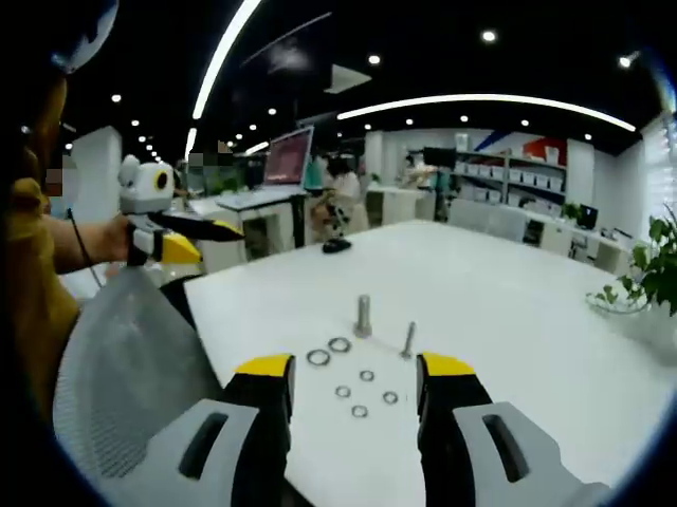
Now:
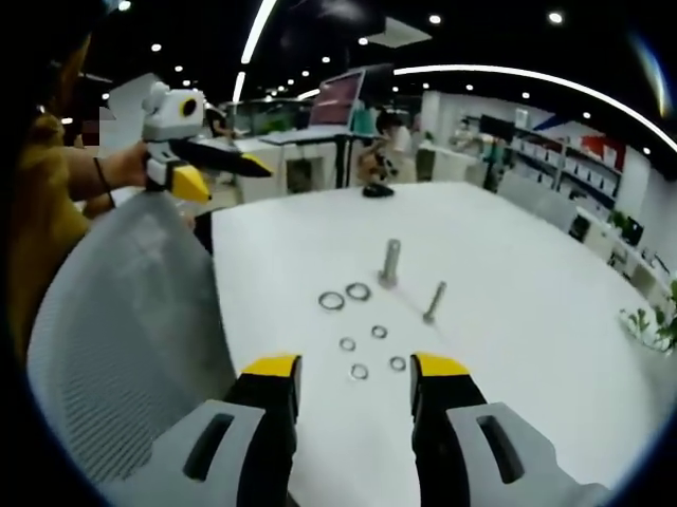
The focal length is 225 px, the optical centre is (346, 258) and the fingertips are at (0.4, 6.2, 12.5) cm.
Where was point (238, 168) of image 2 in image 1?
[213, 236]
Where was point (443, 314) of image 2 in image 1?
[419, 349]
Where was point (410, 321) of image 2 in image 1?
[391, 361]
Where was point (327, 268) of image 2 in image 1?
[306, 327]
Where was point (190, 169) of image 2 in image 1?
[177, 236]
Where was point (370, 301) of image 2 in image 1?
[351, 351]
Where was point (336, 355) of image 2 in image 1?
[334, 402]
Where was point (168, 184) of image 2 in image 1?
[157, 252]
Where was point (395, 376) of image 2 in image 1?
[390, 408]
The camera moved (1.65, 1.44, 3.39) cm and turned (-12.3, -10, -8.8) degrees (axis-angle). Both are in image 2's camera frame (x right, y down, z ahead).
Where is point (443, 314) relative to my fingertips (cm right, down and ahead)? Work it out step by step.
Same point in image 1: (419, 349)
Lens distortion: small
Corrected for the turn = (419, 349) rotated by (12.3, 10, 8.8) degrees = (447, 314)
Shift in x = 447 - 443 = 4 px, too small to triangulate
Estimated depth ≈ 27.0 cm
Right of the camera ≈ 12.7 cm
Down from the camera ≈ 7.3 cm
Offset = (right, down, depth) - fingertips = (12.7, 7.3, 27.0) - (0.4, 6.2, 12.5) = (12.3, 1.1, 14.5) cm
Would closing now pinch that exact spot? no
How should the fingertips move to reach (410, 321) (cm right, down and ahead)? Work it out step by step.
Same point in image 1: (391, 361)
Lens distortion: small
Corrected for the turn = (391, 361) rotated by (12.3, 10, 8.8) degrees = (416, 319)
Shift in x = 416 - 410 = 6 px, too small to triangulate
Estimated depth ≈ 25.9 cm
Right of the camera ≈ 7.8 cm
Down from the camera ≈ 7.7 cm
Offset = (right, down, depth) - fingertips = (7.8, 7.7, 25.9) - (0.4, 6.2, 12.5) = (7.4, 1.5, 13.4) cm
Would closing now pinch that exact spot? no
